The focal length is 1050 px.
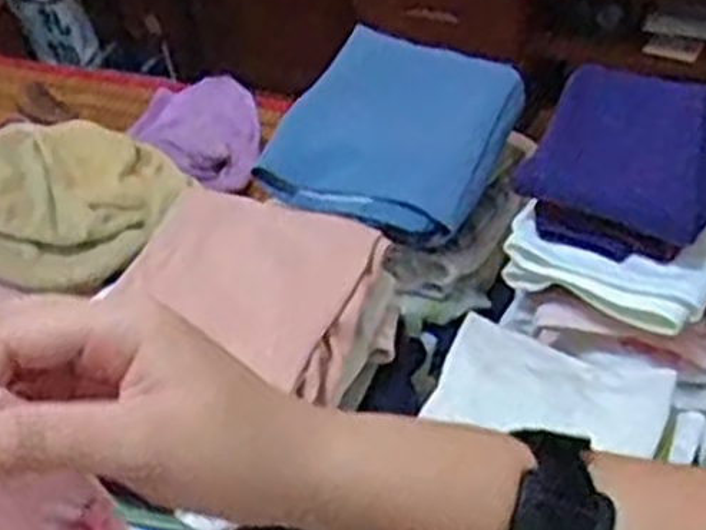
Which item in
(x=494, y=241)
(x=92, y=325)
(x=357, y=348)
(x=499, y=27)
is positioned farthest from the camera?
(x=499, y=27)

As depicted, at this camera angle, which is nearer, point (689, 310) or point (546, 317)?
point (689, 310)

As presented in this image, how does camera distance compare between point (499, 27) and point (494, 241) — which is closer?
point (494, 241)

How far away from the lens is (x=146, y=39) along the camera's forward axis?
100.68 inches

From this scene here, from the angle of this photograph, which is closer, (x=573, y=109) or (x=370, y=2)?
(x=573, y=109)

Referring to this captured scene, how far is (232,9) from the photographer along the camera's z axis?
226.4 centimetres

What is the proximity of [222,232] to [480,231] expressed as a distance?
0.32 metres

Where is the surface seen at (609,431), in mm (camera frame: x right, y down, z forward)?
(227, 148, 920)

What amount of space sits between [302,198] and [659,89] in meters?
0.39

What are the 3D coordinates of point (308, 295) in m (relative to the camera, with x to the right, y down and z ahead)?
(-0.038, 0.027, 0.923)

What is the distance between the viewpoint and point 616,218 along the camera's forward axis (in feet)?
3.29

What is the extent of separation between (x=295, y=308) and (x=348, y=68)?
41.1 cm

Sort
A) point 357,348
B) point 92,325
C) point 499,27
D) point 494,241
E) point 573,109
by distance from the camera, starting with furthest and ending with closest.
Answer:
point 499,27
point 494,241
point 573,109
point 357,348
point 92,325

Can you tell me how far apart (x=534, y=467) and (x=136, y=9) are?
89.63 inches

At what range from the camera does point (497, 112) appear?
1.13 m

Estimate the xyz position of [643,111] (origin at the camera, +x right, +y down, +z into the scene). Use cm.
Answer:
(28.7, -15.2, 102.6)

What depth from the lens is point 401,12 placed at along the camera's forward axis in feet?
6.60

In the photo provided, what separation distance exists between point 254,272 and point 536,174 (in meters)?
0.29

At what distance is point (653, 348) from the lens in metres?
1.03

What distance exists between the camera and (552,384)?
3.107 ft

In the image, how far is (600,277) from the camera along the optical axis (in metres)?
1.00

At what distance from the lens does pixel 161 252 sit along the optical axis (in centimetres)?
97.2

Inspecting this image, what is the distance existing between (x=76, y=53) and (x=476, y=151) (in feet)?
5.97
